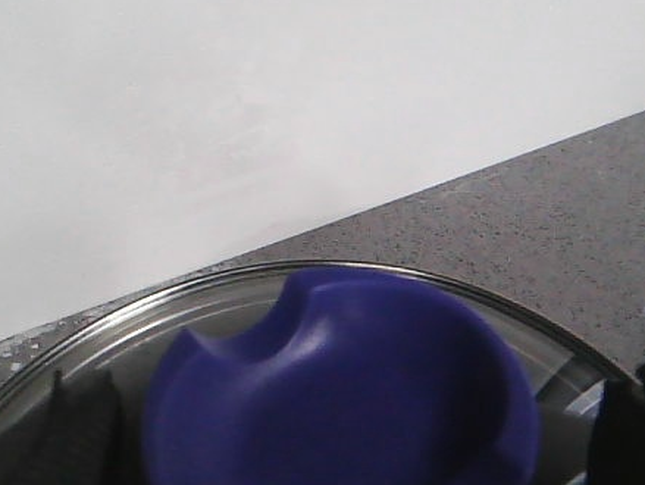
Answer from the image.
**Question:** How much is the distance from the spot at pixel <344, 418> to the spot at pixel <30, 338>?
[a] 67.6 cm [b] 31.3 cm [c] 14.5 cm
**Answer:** b

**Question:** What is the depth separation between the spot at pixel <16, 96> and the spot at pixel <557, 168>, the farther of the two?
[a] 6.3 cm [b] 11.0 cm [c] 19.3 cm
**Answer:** c

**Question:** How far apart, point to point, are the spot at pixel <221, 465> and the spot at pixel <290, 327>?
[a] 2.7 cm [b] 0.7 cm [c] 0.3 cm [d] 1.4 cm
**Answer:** a

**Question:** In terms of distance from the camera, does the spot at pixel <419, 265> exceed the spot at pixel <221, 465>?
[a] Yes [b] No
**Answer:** a

